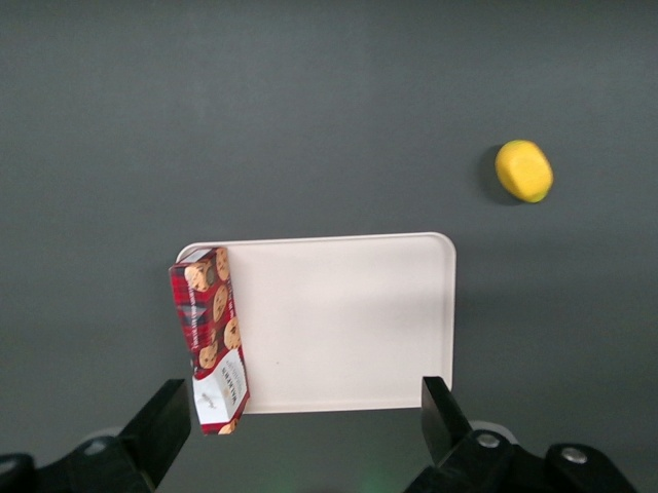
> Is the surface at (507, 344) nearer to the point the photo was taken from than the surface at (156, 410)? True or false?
False
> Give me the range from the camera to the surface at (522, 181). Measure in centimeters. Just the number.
47.5
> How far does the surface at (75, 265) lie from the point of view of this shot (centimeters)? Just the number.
55.0
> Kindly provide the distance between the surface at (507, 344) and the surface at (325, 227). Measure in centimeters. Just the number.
31.1
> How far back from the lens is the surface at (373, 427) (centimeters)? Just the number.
60.6
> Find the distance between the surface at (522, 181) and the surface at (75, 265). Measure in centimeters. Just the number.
59.8
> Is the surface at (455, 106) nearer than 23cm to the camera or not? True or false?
False
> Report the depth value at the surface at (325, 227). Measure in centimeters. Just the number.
53.2
